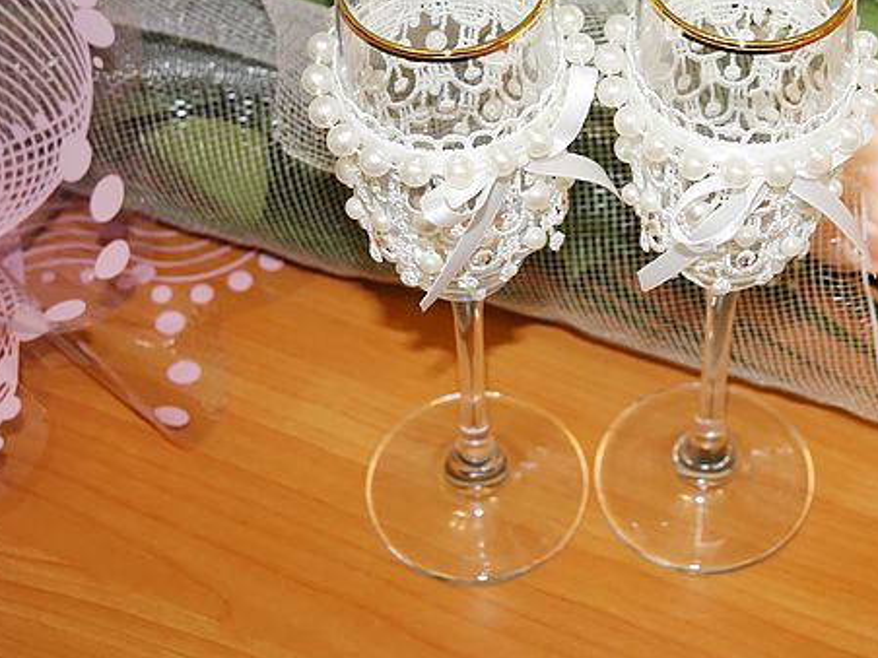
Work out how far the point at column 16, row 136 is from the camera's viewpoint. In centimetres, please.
Approximately 83.7 centimetres.
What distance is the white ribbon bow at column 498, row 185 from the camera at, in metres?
0.748 metres or so.
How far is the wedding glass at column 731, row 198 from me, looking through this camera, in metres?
Somewhere near 0.750 metres.
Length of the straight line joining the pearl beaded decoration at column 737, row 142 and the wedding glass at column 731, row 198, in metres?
About 0.015 metres, straight-line.
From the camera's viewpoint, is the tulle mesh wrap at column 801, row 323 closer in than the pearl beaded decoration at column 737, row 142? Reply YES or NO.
NO
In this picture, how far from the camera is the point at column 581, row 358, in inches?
The camera is 35.8 inches from the point at column 581, row 358.
